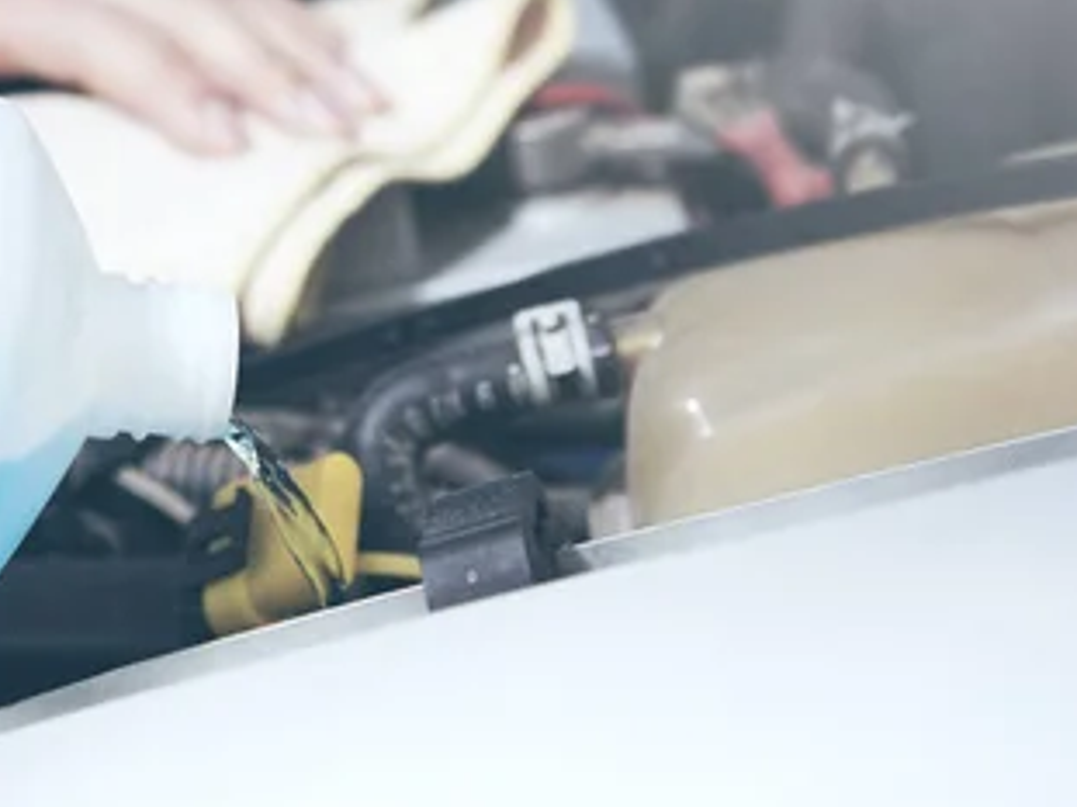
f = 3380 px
The photo places the black clamp at (486,542) at a depth of 673 mm.
A string stretched from the black clamp at (486,542) to the black hose at (469,396) would measure 101 mm.
The photo places the yellow cap at (271,559) at a depth of 729 mm.
The camera's distance to the black hose at (469,396) comes out to 772 mm.
